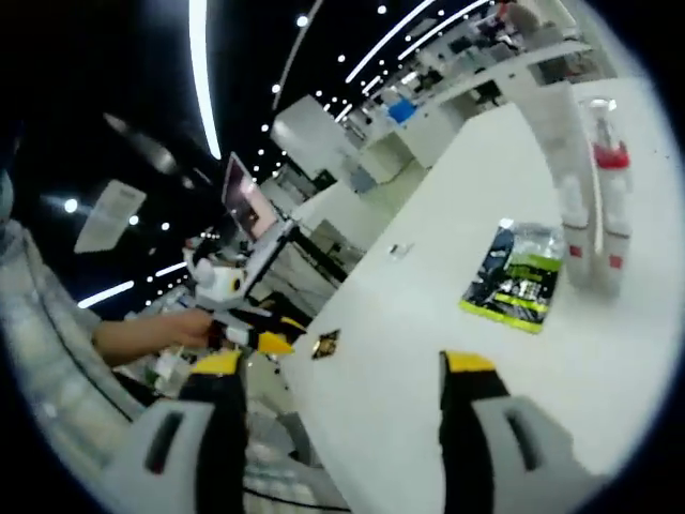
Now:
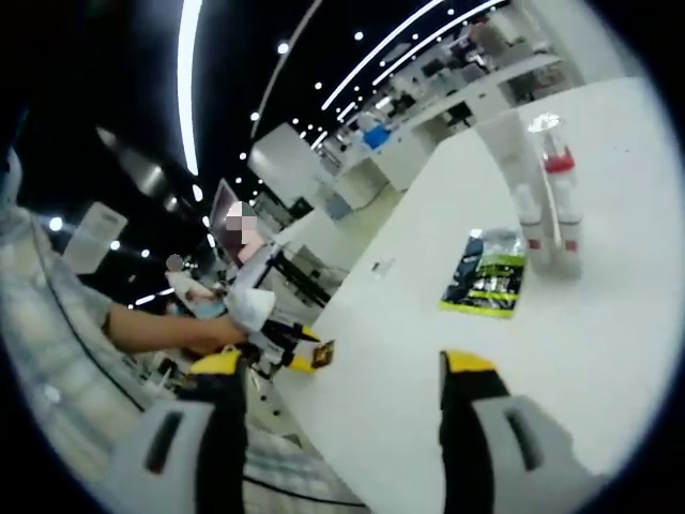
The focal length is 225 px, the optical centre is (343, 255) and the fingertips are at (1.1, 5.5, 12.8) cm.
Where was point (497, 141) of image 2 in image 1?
[540, 118]
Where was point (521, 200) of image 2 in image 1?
[567, 197]
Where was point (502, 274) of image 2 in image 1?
[533, 278]
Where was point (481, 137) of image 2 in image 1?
[520, 111]
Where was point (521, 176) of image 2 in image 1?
[568, 164]
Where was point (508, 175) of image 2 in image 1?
[553, 162]
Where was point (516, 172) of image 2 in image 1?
[562, 160]
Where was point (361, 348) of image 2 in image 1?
[368, 340]
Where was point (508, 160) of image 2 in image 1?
[553, 143]
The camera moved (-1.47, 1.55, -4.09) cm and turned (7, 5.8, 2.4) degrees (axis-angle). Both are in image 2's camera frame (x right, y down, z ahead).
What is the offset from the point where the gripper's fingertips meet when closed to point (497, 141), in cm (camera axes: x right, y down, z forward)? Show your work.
Match in image 1: (540, 118)
Lens distortion: too large to triangulate
Estimated depth ≈ 16.4 cm
Right of the camera ≈ 15.4 cm
Down from the camera ≈ -11.4 cm
From the fingertips = (right, down, depth) - fingertips = (15.4, -11.4, 16.4) - (1.1, 5.5, 12.8) = (14.3, -16.9, 3.6) cm
Between the fingers? no
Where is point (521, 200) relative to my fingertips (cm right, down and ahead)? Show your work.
Match in image 1: (567, 197)
Lens distortion: too large to triangulate
Estimated depth ≈ 16.5 cm
Right of the camera ≈ 17.7 cm
Down from the camera ≈ -5.4 cm
From the fingertips = (right, down, depth) - fingertips = (17.7, -5.4, 16.5) - (1.1, 5.5, 12.8) = (16.6, -10.9, 3.7) cm
Between the fingers? no
